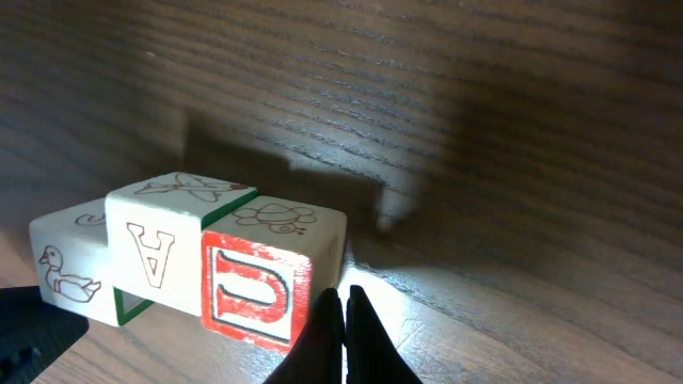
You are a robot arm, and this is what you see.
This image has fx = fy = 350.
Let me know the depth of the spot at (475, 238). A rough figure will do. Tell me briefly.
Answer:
It's about 10 centimetres away.
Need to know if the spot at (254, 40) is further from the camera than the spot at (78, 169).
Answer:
no
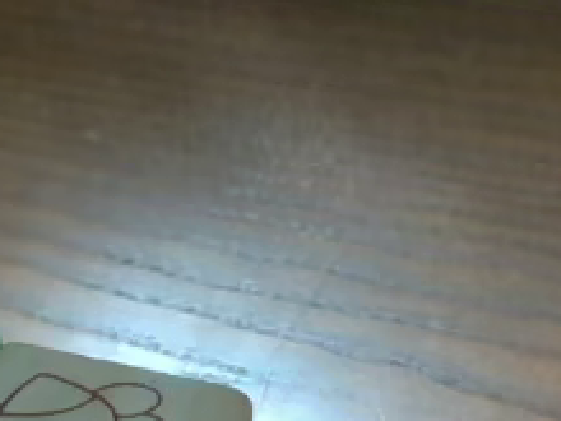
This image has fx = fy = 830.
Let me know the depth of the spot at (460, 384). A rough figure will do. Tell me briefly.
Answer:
It's about 20 centimetres away.
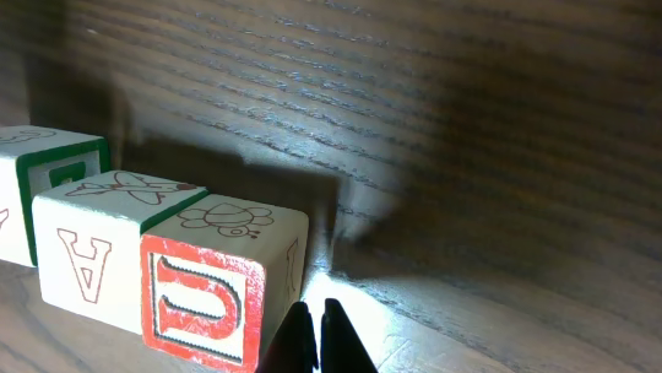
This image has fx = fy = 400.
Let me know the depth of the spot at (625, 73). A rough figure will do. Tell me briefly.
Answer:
It's about 8 centimetres away.
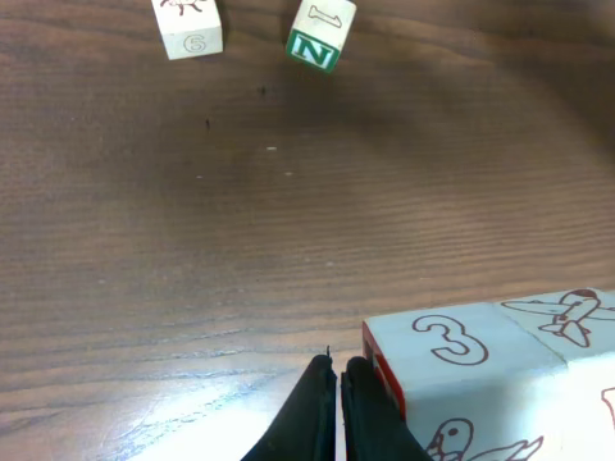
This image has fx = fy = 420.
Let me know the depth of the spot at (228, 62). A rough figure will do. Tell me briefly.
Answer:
It's about 25 centimetres away.
